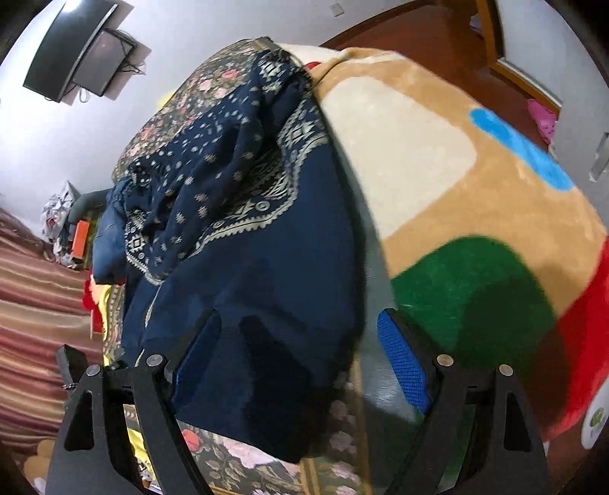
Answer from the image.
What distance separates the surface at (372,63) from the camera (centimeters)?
19.1 cm.

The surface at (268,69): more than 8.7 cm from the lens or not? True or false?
True.

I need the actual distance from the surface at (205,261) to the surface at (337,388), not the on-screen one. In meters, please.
0.127 m.

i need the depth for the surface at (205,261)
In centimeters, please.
16.9 cm.

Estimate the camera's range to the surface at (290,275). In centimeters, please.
14.1 cm.

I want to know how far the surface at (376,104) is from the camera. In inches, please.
6.6 in.

